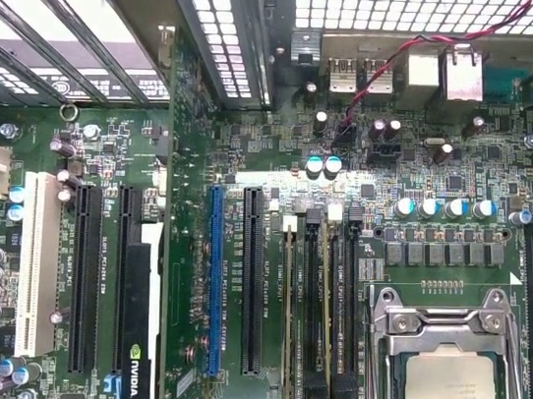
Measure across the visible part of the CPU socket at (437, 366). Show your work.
Actual size ≈ 7.6 cm
Opposite edges: (367, 365), (520, 368)
Size in the image = √((520 - 367)² + (368 - 365)²) = 153 px
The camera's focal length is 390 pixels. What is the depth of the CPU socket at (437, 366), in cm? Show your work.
Depth = focal length · actual size / size in the image = 390 · 7.6 / 153 = 19.4 cm
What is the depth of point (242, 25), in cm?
13.3
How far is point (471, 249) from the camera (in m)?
0.193
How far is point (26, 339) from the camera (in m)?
0.175
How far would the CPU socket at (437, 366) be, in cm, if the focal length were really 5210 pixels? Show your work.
Depth = focal length · actual size / size in the image = 5210 · 7.6 / 153 = 258.8 cm
